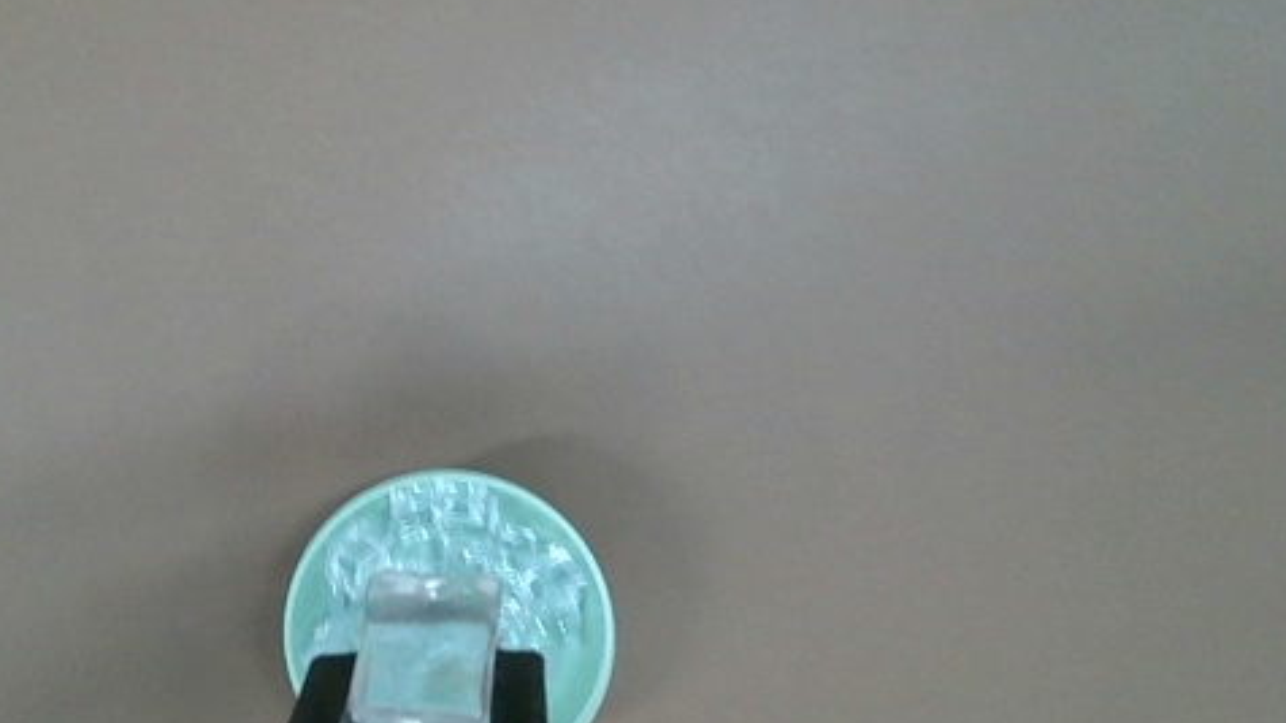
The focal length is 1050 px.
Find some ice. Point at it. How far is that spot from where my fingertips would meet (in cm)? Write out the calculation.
Where the fingertips would meet: pixel (424, 710), depth ≈ 16.4 cm
Ice: pixel (423, 675), depth ≈ 14.8 cm
Forward = object depth - fingertip depth = 14.8 - 16.4 = -1.6 cm
Right of the fingertips ≈ 0.1 cm
Down from the fingertips ≈ -1.1 cm
Distance = sqrt(forward^2 + right^2 + down^2) = sqrt((-1.6)^2 + 0.1^2 + (-1.1)^2) = 1.9 cm
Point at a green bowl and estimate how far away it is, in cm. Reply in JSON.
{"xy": [580, 662], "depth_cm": 43.4}
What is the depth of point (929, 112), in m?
0.466
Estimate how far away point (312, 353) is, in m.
0.473
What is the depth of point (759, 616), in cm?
47.6
